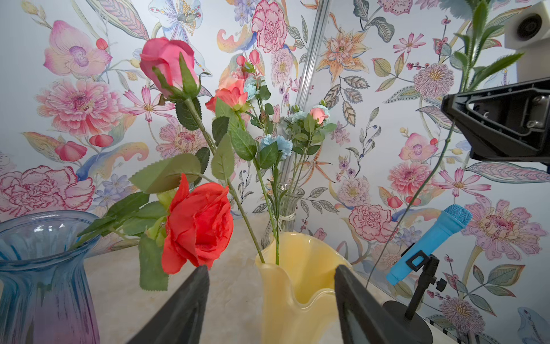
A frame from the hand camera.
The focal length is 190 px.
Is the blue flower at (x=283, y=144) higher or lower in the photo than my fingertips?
higher
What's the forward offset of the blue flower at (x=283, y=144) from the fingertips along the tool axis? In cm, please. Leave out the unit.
27.8
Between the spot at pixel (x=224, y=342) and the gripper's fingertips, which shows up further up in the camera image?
the gripper's fingertips
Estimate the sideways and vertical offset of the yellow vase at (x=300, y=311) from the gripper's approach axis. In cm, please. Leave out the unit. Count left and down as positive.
-3.2, 14.1
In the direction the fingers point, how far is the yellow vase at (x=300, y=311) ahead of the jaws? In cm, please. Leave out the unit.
6.1
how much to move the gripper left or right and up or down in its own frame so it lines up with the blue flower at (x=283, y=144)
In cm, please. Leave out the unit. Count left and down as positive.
-2.1, 3.8
